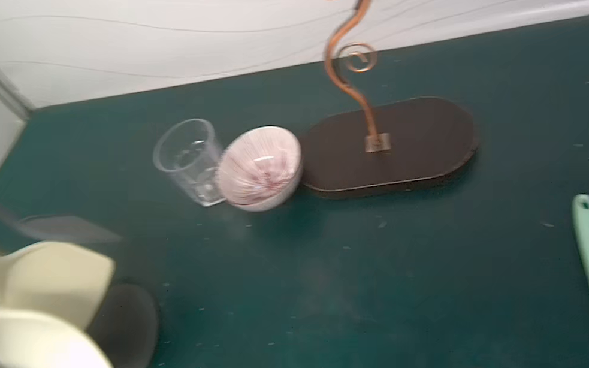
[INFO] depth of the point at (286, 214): 508 millimeters
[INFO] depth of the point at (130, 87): 802 millimeters
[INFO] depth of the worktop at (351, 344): 402 millimeters
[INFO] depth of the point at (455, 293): 402 millimeters
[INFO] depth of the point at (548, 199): 427 millimeters
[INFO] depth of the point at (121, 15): 673 millimeters
